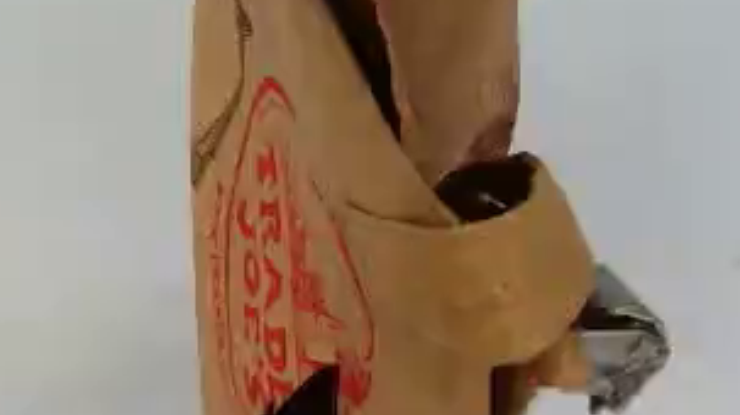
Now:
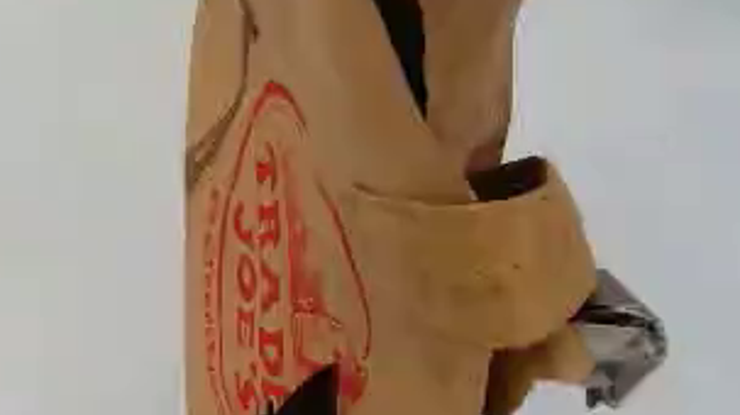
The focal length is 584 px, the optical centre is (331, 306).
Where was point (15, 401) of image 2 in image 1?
out of view
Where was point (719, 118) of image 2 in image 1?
out of view
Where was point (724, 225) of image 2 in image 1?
out of view
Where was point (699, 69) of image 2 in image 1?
out of view
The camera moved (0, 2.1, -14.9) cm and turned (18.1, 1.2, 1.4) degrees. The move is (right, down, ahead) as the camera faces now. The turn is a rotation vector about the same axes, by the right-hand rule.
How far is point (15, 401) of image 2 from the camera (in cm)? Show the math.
Match in image 1: out of view, so can't triangulate
Depth by eye ~ 85.4 cm
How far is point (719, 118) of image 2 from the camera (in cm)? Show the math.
Match in image 1: out of view, so can't triangulate
Depth by eye ~ 95.3 cm
